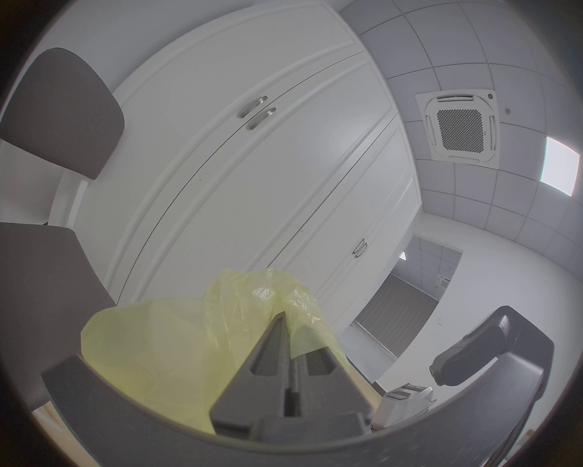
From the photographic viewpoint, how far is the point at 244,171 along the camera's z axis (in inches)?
17.73

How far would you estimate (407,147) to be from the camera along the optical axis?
2.554ft

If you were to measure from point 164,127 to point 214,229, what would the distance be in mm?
336

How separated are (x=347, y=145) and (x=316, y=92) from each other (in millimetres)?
244

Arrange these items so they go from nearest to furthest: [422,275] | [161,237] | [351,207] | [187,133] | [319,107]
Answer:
[187,133] → [161,237] → [319,107] → [351,207] → [422,275]

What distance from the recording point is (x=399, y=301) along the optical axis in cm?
503.3

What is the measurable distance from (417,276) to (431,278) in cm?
68.2

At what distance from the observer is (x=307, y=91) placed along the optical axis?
436mm

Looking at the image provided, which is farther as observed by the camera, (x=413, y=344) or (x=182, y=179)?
(x=413, y=344)

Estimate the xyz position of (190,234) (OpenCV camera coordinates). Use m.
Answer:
(-0.308, 0.000, 0.434)

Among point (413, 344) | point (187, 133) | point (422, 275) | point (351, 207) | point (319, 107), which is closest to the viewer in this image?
point (187, 133)

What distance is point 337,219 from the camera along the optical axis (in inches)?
26.91

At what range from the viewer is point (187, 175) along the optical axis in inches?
14.89

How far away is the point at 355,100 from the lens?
20.65 inches

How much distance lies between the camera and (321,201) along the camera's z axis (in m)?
0.613

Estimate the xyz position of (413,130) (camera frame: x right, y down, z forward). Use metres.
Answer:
(1.568, -1.331, 1.468)

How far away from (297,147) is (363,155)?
0.345m

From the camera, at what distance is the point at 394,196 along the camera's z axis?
2.795 feet

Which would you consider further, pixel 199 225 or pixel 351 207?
pixel 351 207

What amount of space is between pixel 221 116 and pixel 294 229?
44.8cm

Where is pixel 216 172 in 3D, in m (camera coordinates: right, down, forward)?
(-0.218, -0.178, 0.414)

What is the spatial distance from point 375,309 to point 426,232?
3.859 metres

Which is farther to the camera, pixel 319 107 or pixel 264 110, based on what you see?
pixel 319 107
